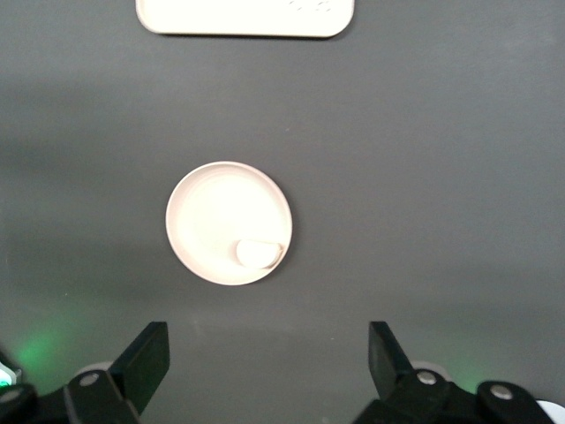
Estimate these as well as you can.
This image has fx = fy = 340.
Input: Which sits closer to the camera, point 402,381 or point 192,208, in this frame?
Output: point 402,381
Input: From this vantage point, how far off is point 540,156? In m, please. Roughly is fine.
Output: 0.49
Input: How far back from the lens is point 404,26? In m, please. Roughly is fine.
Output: 0.47
